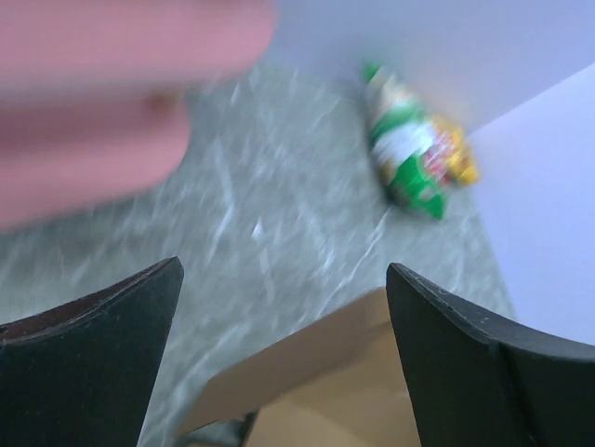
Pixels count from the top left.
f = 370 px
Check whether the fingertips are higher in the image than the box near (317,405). yes
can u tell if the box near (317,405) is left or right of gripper right
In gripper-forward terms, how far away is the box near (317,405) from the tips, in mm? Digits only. 16
